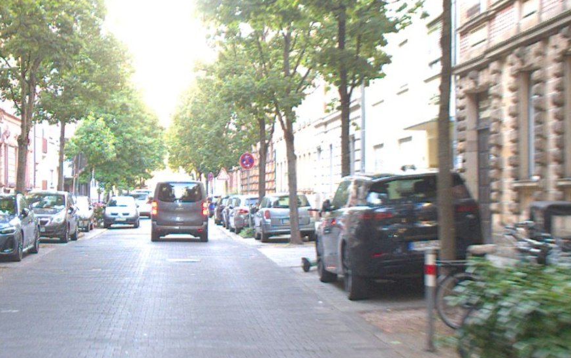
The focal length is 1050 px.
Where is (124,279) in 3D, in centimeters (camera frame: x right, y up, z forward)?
(-293, -174, 1900)

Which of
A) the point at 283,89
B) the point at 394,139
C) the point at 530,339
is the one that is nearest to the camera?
the point at 530,339

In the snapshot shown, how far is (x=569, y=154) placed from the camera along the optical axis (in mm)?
18959

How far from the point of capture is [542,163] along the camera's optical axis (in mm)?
20047

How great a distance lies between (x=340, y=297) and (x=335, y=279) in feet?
7.44

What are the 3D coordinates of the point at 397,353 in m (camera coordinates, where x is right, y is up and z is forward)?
(1.14, -1.70, 10.95)

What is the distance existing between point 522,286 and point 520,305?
0.17 meters

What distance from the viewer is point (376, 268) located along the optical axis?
49.2 feet

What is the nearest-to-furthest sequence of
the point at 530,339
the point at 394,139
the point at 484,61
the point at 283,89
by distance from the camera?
the point at 530,339 < the point at 484,61 < the point at 283,89 < the point at 394,139

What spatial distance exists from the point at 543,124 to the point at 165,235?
53.4ft

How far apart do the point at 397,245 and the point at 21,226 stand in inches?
442

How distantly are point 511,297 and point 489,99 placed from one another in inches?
683

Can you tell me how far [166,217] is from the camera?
108 ft

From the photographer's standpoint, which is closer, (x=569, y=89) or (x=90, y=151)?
(x=569, y=89)

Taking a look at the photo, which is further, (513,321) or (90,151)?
(90,151)

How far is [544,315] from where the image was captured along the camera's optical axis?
776 centimetres

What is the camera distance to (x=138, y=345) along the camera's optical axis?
11.1 metres

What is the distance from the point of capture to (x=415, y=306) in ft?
47.5

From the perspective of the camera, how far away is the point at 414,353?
10777 mm

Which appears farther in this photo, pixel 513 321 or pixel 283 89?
pixel 283 89

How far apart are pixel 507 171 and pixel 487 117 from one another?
2871 millimetres

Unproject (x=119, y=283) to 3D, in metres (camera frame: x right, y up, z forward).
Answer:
(-2.88, -1.72, 18.08)

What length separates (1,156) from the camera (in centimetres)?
4703
